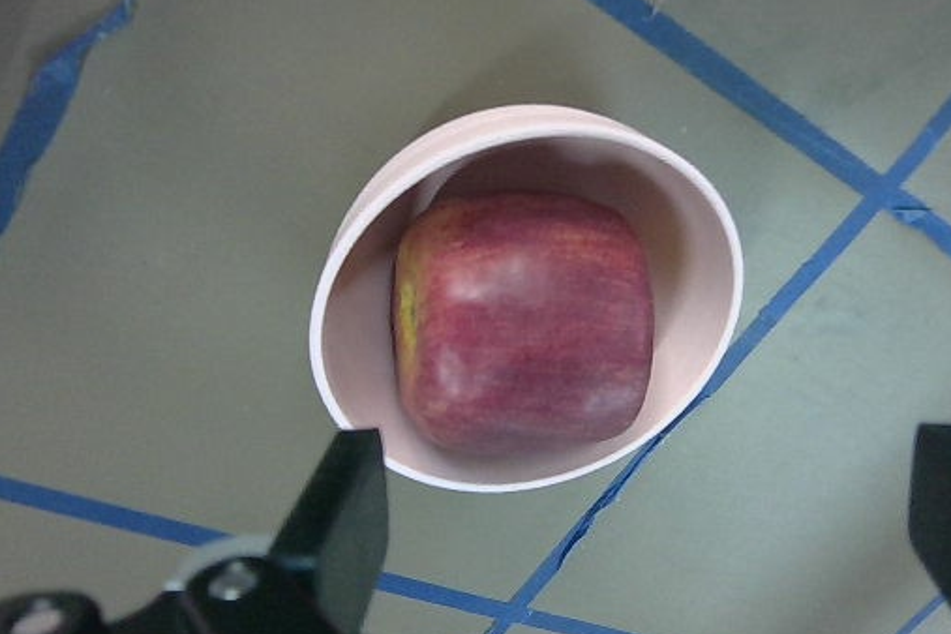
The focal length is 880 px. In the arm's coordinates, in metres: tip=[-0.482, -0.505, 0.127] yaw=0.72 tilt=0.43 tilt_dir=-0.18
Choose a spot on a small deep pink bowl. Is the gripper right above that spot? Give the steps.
Small deep pink bowl: at (685, 278)
Spot straight below the gripper: (540, 223)
Offset right in the image ≈ 0.045 m
Offset up in the image ≈ -0.033 m
Image right, in the arm's axes = (cos(yaw), sin(yaw)) = (cos(0.72), sin(0.72)) = (0.752, 0.659)
Image up, in the arm's axes = (-sin(yaw), cos(yaw)) = (-0.659, 0.752)
Move = offset right * image right + offset up * image up = 0.045 * (0.752, 0.659) + (-0.033) * (-0.659, 0.752) = (0.056, 0.005) m
Goal = tip + move = (-0.482, -0.505) + (0.056, 0.005) = (-0.426, -0.500) m
Length of the move = sqrt(0.056^2 + 0.005^2) = 0.056 m
Lined up (within 0.02 m)? 0.056 >= 0.02, so no
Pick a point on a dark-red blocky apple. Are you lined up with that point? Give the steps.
Dark-red blocky apple: at (522, 304)
Spot straight below the gripper: (540, 223)
Offset right in the image ≈ -0.010 m
Offset up in the image ≈ -0.013 m
Image right, in the arm's axes = (cos(yaw), sin(yaw)) = (cos(0.72), sin(0.72)) = (0.752, 0.659)
Image up, in the arm's axes = (-sin(yaw), cos(yaw)) = (-0.659, 0.752)
Move = offset right * image right + offset up * image up = -0.010 * (0.752, 0.659) + (-0.013) * (-0.659, 0.752) = (0.001, -0.016) m
Goal = tip + move = (-0.482, -0.505) + (0.001, -0.016) = (-0.481, -0.521) m
Length of the move = sqrt(0.001^2 + (-0.016)^2) = 0.016 m
Lined up (within 0.02 m)? 0.016 < 0.02, so yes
